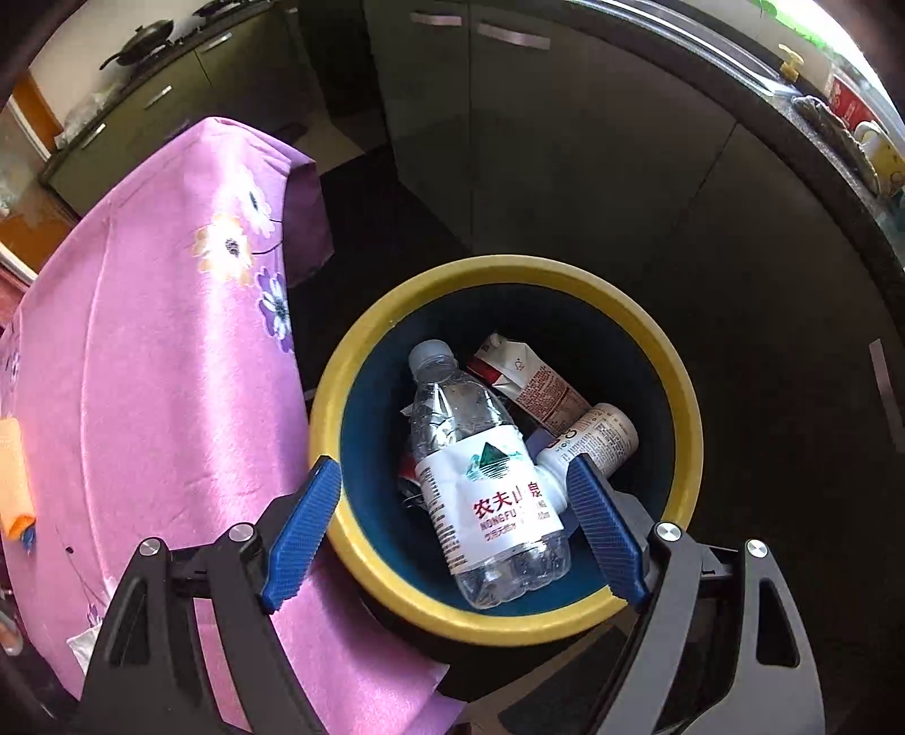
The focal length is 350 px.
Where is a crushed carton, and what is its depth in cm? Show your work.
Pixel: (532, 379)
Opposite edges: (515, 403), (546, 363)
Span in the image = sqrt((546 - 515)^2 + (403 - 363)^2) = 51 px
Physical span: about 3.7 cm
Depth = focal length * physical span / span in the image = 350 * 3.7 / 51 = 25.4 cm
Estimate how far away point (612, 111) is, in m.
0.269
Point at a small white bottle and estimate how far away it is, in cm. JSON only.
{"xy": [594, 441], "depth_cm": 21.2}
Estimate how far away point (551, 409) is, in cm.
23.7
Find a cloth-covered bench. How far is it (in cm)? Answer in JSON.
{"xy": [170, 368], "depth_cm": 16.2}
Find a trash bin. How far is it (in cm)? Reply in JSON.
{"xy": [362, 362], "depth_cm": 21.9}
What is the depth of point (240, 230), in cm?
21.8
